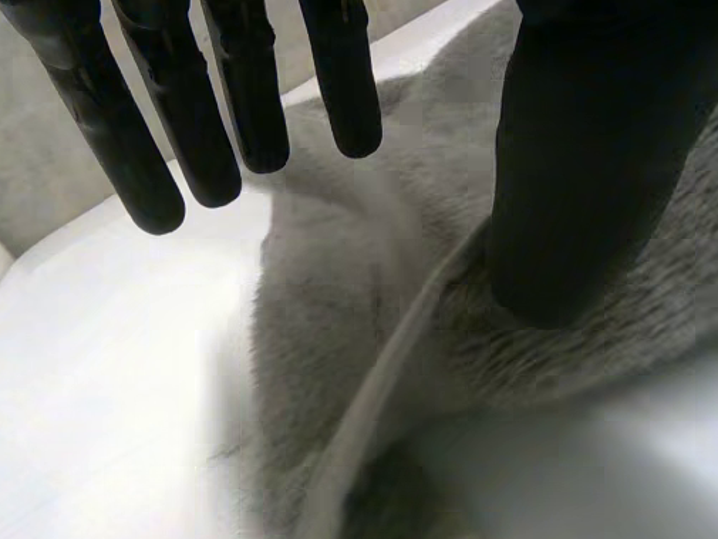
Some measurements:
depth from camera for the surface at 282,19
(A) 7.6 in (B) 4.1 in (C) 26.0 in (D) 14.0 in
-> C
If I drew a straight line from the surface at 282,19 to the surface at 53,216, how long would it be?
(A) 14.4 in (B) 27.6 in
-> A
20 in — is the surface at 37,97 closer than that to the camera?
(A) Yes (B) No
-> B
Camera-to-surface at 19,125 range?
(A) 47.8 in (B) 24.0 in (C) 12.1 in (D) 6.1 in
-> B
What distance is the surface at 53,216 from the camera at?
(A) 25.9 in (B) 38.9 in
-> A
How far back from the lens is the surface at 43,137?
(A) 50.5 in (B) 104.0 in (C) 214.1 in (D) 24.5 in
-> D
